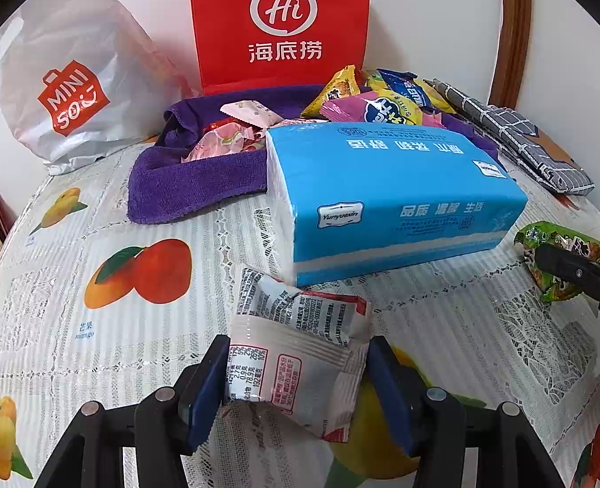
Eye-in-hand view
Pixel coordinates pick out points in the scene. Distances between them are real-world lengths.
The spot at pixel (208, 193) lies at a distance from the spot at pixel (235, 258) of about 5.4 cm.
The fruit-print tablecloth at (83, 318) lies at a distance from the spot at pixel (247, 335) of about 12.2 cm.
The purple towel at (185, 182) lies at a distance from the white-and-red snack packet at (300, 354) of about 13.8 cm.
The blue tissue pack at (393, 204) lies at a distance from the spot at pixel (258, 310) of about 7.2 cm.
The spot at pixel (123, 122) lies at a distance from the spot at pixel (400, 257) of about 35.1 cm.
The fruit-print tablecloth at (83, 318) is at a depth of 12.6 cm.
